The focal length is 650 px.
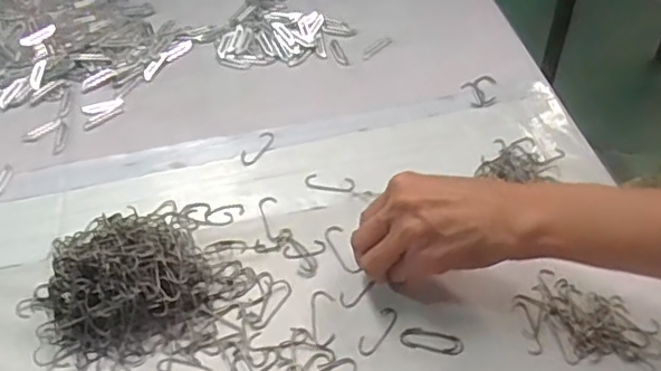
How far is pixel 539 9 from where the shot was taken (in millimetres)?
1551

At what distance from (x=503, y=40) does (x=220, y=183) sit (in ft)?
1.04

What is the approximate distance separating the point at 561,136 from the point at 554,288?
0.16 m

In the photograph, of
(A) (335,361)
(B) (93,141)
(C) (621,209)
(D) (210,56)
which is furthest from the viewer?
(D) (210,56)

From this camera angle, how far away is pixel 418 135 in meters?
0.59

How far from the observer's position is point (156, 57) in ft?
2.25

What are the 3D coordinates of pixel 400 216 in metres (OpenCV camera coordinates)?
(0.046, 0.020, 0.427)

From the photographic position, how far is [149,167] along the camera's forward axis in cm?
59.0

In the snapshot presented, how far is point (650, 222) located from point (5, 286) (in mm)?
465

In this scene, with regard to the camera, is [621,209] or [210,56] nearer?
[621,209]

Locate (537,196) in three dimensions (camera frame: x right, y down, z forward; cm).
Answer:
(13.3, 0.7, 41.7)

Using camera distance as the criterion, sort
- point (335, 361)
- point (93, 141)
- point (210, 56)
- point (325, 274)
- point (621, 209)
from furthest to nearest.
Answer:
1. point (210, 56)
2. point (93, 141)
3. point (325, 274)
4. point (335, 361)
5. point (621, 209)

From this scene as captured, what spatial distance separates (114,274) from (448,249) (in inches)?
9.13

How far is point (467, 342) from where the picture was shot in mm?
458

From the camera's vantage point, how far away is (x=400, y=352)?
45.7 centimetres

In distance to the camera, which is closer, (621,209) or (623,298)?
(621,209)

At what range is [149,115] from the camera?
2.084 ft

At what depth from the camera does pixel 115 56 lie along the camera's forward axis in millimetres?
689

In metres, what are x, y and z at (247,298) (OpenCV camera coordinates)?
(-0.063, 0.086, 0.492)

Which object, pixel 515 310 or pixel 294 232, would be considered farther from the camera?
pixel 294 232

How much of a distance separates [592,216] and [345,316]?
187 mm

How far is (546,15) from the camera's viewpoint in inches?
61.06

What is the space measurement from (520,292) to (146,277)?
272 mm
